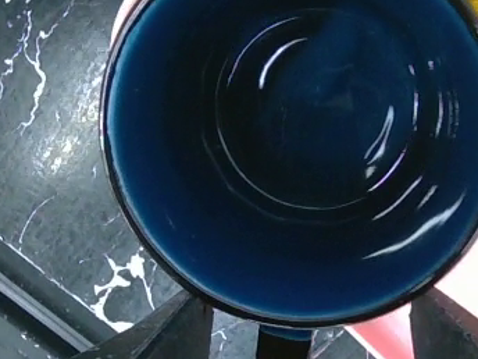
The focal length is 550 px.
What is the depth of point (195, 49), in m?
0.14
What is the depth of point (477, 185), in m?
0.12
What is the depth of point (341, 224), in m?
0.17
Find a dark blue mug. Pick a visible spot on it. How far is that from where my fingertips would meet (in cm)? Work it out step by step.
Where the fingertips would meet: pixel (310, 294), depth ≈ 14.9 cm
Dark blue mug: pixel (305, 120), depth ≈ 17.3 cm
Ahead = object depth - fingertip depth = 17.3 - 14.9 = 2.4 cm
Right of the fingertips ≈ -0.2 cm
Down from the fingertips ≈ -5.2 cm
Straight-line distance = √(ahead² + right² + down²) = √(2.4² + (-0.2)² + (-5.2)²) = 5.7 cm
